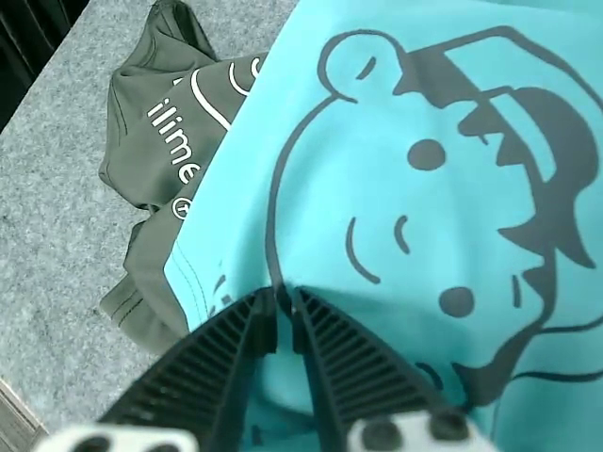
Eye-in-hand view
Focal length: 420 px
depth reading for the teal shirt at (395, 188) - 12 cm
the olive shirt at (152, 188) z distance from camera - 25 cm
depth to point (379, 83) - 13 cm
point-to-point distance the olive shirt at (152, 188)–the teal shirt at (395, 188) - 17 cm
lens-to-point (552, 387) distance - 13 cm
deeper of point (424, 258) and point (225, 392) - Point (424, 258)
